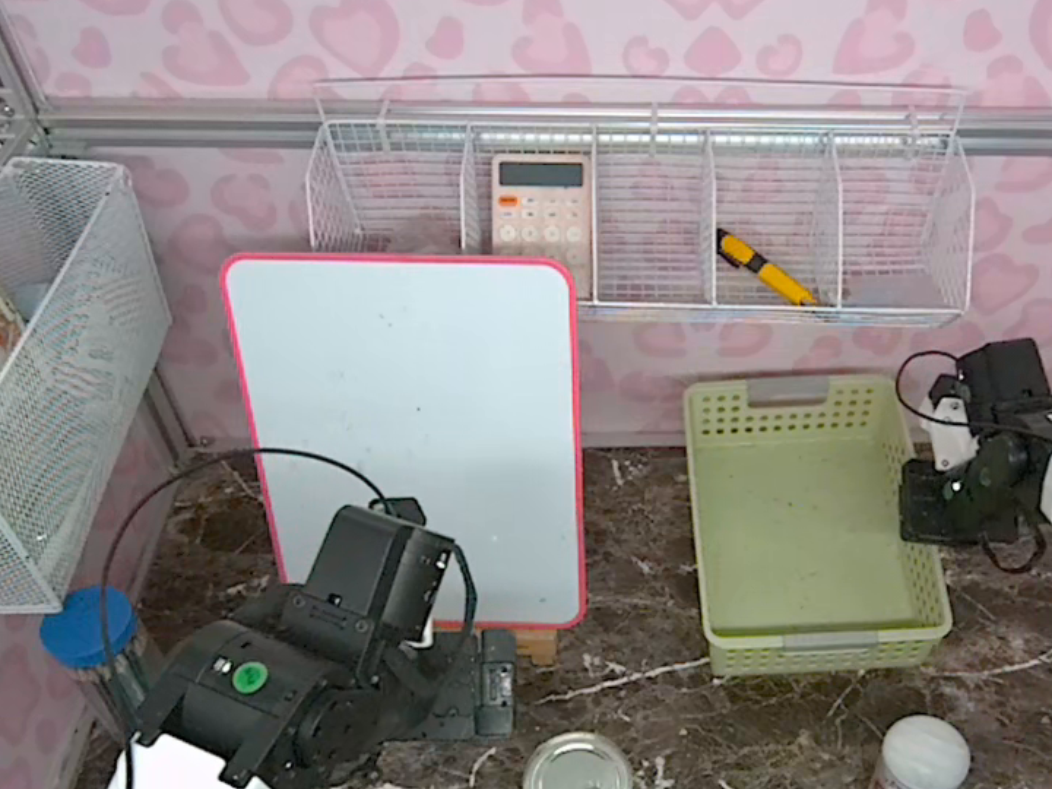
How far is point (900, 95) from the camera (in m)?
0.97
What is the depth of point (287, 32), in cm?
92.9
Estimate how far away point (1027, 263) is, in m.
1.10
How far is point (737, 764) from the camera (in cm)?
98.1
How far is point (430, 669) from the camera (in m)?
0.65
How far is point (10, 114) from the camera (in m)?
0.93
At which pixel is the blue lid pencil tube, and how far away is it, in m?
(81, 634), 0.832 m
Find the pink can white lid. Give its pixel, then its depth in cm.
(925, 757), 84.9 cm
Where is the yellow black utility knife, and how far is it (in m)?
(742, 253), 1.004 m
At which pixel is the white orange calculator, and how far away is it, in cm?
(541, 199), 96.5 cm
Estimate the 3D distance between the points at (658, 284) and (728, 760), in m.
0.49
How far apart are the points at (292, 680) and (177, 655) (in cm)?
6.6
